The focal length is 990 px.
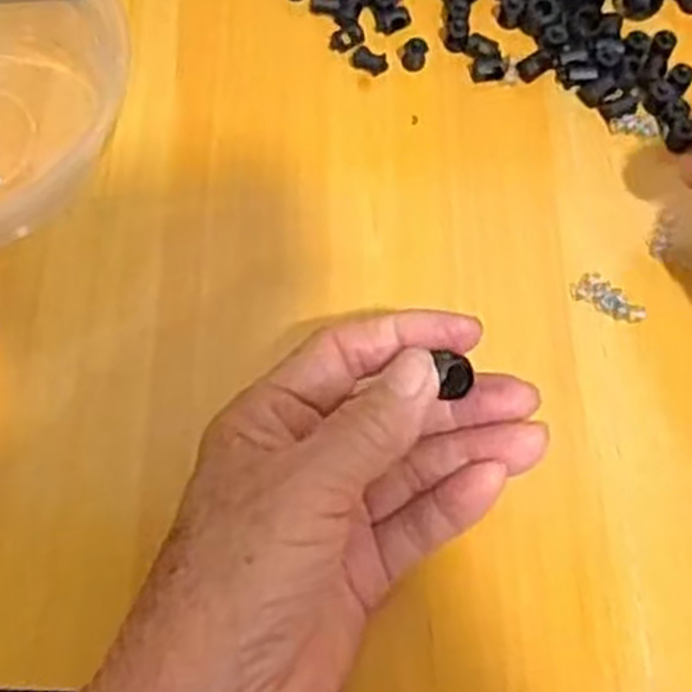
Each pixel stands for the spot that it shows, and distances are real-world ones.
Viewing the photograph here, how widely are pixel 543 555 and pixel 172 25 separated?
0.874 ft

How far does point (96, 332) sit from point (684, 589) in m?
0.22

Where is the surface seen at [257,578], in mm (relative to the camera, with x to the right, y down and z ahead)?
(-23, 58, 262)

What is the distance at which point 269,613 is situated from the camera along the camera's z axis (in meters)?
0.26

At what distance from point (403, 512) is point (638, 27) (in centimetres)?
23.9

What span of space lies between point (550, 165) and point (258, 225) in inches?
4.73

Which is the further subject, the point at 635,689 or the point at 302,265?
the point at 302,265

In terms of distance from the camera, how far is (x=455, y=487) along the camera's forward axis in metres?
0.31

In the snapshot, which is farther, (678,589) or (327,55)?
(327,55)

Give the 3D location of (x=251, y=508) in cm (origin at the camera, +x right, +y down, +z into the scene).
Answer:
(-2.5, 4.2, 27.0)

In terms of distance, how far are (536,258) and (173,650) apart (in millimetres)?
203

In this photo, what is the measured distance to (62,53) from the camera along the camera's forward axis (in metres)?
0.40

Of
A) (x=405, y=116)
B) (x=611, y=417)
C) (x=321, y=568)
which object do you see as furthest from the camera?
(x=405, y=116)

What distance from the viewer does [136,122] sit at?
1.325 ft

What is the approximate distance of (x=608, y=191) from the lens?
395 millimetres

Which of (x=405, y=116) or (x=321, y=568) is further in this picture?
(x=405, y=116)

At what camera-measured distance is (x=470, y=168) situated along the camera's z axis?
1.307ft

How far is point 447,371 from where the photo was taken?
0.32m

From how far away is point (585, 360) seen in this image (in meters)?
0.37

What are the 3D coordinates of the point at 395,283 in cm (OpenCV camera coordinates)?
(1.9, -2.4, 37.8)

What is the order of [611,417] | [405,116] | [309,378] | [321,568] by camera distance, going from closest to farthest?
[321,568], [309,378], [611,417], [405,116]

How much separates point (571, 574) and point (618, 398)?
6.4cm

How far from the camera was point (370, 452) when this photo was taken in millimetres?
289
